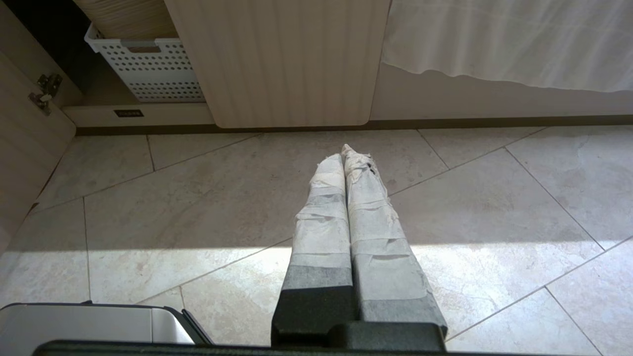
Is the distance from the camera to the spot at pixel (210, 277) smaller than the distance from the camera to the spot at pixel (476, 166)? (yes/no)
yes
